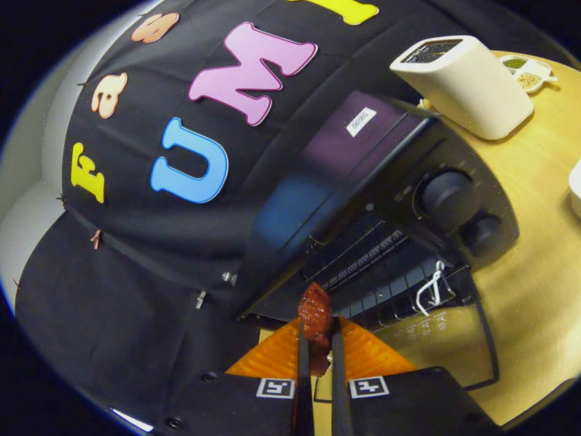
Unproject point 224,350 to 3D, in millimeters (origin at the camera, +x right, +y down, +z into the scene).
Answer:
(-329, 685, 839)

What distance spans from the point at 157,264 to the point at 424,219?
1119 millimetres

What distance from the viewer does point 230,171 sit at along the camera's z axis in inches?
29.47

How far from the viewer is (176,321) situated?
0.856m

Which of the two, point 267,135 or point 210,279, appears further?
point 210,279

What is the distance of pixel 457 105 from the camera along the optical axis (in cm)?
20.0

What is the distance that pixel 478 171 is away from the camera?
100 mm

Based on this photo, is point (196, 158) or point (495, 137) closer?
point (495, 137)

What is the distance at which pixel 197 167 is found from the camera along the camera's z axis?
2.432ft

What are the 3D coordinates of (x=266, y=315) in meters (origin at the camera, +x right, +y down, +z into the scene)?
(-0.036, 0.153, 0.283)

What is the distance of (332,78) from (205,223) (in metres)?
0.743

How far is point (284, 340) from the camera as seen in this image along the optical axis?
0.099 metres

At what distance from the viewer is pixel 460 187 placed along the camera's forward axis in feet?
0.326

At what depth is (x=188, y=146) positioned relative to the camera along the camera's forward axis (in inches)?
27.30

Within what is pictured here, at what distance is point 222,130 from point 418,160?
0.694 metres

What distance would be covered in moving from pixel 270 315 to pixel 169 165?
28.52 inches

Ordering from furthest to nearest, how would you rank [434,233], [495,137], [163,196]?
[163,196]
[495,137]
[434,233]

